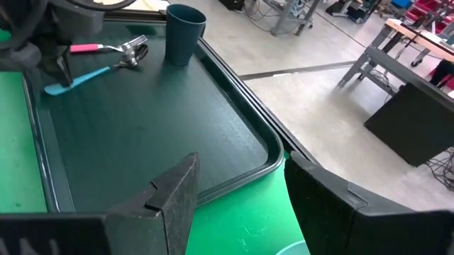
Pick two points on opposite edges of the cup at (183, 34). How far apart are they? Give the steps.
Actual size ≈ 6.9 cm
Edges: (166, 34), (200, 35)
Size in the image = √((200 - 166)² + (35 - 34)²) = 34 px
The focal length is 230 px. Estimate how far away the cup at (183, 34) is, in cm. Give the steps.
Depth = focal length · actual size / size in the image = 230 · 6.9 / 34 = 46.7 cm
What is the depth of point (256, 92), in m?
2.17
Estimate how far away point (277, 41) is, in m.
3.24
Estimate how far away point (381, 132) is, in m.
2.28
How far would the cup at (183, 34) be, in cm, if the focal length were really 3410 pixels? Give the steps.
Depth = focal length · actual size / size in the image = 3410 · 6.9 / 34 = 692.0 cm
